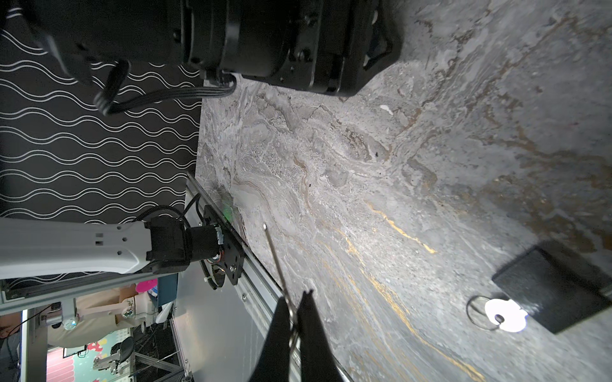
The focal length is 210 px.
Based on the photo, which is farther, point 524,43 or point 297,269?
point 297,269

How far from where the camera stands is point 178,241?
14.70 inches

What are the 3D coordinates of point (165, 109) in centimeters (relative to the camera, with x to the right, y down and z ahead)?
(-34.8, -19.2, 57.7)

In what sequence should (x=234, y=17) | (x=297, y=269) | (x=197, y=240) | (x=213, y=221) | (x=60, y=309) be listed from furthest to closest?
(x=60, y=309) > (x=213, y=221) > (x=197, y=240) > (x=297, y=269) > (x=234, y=17)

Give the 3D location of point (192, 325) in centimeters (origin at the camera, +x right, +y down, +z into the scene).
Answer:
(-29.4, 37.5, 61.0)

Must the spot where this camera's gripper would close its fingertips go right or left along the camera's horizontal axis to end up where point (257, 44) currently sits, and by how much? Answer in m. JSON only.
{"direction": "left", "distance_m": 0.019}

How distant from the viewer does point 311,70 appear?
0.395 feet

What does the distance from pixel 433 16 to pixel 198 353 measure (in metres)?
0.76

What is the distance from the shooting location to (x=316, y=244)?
251 millimetres

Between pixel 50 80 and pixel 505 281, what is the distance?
73.9 cm

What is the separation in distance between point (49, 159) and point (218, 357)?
0.55 metres

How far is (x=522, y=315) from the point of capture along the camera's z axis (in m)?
0.12

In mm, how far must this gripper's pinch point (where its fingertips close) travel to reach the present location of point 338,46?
127

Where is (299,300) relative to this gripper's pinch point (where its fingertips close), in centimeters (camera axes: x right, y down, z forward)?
(0.7, 8.7, 17.9)

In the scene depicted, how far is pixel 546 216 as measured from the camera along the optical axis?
0.12 m

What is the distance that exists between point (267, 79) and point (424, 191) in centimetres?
13.8

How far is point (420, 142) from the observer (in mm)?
165

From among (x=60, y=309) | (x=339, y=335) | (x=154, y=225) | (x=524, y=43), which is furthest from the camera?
(x=60, y=309)

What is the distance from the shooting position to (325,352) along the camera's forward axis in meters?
0.06

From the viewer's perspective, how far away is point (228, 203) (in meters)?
0.44

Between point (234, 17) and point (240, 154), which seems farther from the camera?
point (240, 154)

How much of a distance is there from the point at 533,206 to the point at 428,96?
91mm

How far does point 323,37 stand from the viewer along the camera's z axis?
11.3 cm

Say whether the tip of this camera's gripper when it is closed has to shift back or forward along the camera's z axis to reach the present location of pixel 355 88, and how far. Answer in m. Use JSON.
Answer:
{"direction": "forward", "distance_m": 0.036}

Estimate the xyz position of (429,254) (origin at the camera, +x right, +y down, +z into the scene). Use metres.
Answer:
(0.101, 0.049, 0.161)

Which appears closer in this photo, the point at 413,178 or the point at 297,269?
the point at 413,178

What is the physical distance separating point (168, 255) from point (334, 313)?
10.92 inches
